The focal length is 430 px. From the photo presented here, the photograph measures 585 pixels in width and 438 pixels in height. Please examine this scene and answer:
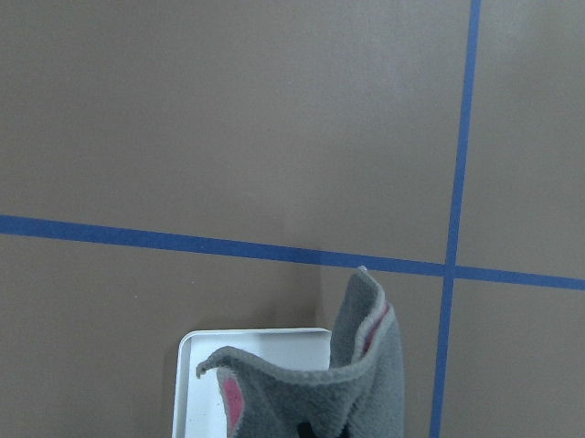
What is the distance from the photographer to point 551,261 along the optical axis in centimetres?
38.3

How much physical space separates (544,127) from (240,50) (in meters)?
0.28

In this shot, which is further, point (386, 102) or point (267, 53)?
point (386, 102)

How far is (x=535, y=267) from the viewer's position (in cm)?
37.5

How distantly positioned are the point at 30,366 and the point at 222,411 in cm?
11.5

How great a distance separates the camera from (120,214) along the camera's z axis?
0.827 ft

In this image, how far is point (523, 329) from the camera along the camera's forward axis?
37.0cm

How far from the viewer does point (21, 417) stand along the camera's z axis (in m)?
0.23

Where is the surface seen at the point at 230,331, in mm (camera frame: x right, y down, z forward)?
(-40, 71, 274)

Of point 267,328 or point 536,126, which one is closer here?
point 267,328

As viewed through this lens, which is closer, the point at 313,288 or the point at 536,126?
the point at 313,288

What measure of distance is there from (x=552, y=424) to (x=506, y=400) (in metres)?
0.07

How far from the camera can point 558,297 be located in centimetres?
38.6

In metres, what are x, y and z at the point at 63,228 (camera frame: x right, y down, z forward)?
(-0.130, 0.004, 0.241)

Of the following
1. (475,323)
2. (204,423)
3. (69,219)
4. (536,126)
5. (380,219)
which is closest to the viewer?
(69,219)

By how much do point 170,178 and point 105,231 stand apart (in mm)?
49

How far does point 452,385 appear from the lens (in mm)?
341

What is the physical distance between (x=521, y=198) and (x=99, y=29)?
1.140 ft

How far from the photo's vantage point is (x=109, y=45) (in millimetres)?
250

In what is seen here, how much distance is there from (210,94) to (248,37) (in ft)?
0.15

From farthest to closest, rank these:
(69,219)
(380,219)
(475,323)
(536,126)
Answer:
(536,126) > (475,323) > (380,219) > (69,219)

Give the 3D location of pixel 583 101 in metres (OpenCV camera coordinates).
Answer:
(0.275, -0.113, 0.399)

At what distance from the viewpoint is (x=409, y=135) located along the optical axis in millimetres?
327
